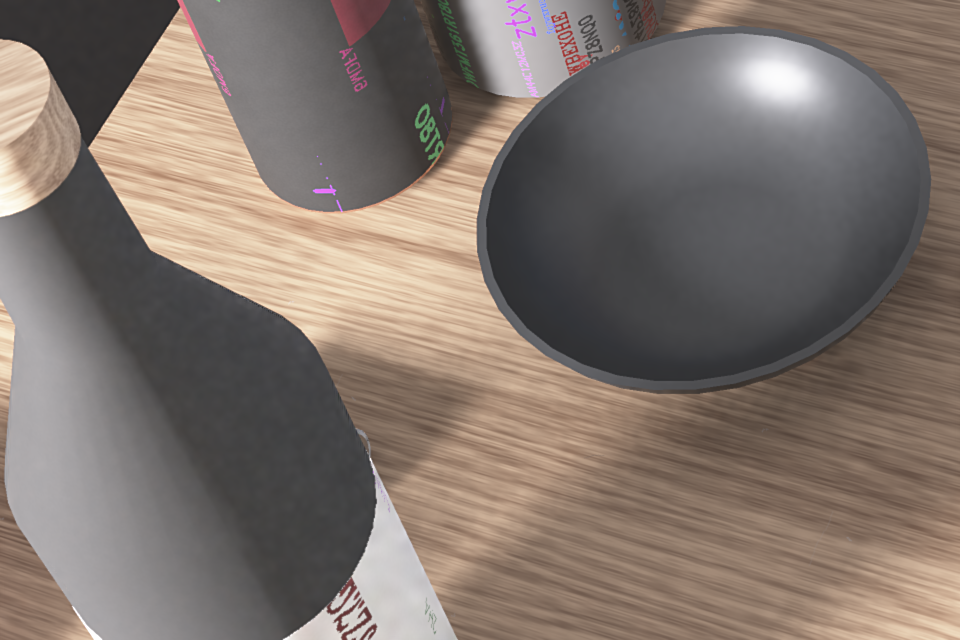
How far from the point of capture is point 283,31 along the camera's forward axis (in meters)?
0.832

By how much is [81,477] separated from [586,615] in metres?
0.235

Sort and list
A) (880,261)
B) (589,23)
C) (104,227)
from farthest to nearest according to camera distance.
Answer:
1. (589,23)
2. (880,261)
3. (104,227)

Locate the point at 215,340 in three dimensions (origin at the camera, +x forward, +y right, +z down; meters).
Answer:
(0.596, -0.055, 0.004)

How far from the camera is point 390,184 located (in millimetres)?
893

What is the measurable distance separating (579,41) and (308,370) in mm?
292

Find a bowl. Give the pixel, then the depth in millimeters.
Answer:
(703,209), 866 millimeters

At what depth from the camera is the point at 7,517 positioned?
0.864 metres

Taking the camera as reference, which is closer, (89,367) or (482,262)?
(89,367)

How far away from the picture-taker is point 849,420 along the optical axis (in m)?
0.814

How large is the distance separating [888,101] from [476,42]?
0.134 m

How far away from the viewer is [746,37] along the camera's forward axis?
2.847 ft

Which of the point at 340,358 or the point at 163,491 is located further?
the point at 340,358

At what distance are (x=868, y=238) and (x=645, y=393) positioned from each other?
0.080 meters

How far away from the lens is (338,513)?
0.627 meters

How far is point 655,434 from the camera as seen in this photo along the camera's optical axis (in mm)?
827

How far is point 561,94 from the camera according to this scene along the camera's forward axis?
0.871 m

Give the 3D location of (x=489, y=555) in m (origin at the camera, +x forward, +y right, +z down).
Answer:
(0.815, 0.003, 0.067)
